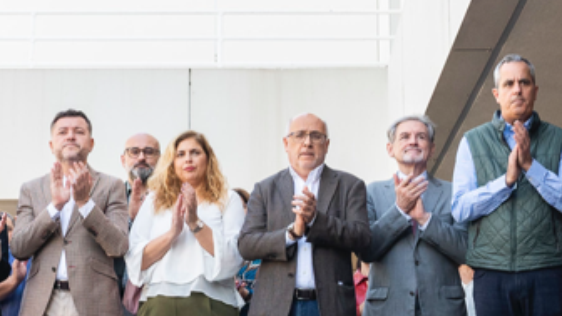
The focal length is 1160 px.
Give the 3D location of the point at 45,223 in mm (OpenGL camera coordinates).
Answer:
(-1035, -287, -5084)

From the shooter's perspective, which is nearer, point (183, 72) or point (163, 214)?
point (163, 214)

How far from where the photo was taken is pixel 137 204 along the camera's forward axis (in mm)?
5767

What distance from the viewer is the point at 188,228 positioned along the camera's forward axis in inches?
201

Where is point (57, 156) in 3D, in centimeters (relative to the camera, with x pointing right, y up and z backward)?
(-103, 1, -531)

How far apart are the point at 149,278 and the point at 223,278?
0.33 m

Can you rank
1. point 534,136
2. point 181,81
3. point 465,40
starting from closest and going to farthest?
point 534,136, point 465,40, point 181,81

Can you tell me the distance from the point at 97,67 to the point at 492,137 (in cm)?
904

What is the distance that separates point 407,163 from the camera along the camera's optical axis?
5.07 metres

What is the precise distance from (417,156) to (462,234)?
39cm

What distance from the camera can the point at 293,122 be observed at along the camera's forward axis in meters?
5.26

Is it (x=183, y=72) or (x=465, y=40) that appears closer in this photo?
(x=465, y=40)

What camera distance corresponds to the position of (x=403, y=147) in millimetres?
5084

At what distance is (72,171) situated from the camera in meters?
4.98

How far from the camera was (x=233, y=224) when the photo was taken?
521cm

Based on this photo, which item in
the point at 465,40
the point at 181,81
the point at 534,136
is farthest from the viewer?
the point at 181,81

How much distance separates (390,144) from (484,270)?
2.41 ft

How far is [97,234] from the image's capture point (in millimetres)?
5026

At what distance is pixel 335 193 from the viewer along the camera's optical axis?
5131 mm

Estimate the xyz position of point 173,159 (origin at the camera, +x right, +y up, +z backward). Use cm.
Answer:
(-49, -1, -524)

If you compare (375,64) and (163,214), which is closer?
(163,214)

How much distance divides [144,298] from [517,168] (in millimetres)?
1735

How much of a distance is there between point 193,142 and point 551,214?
1595 millimetres
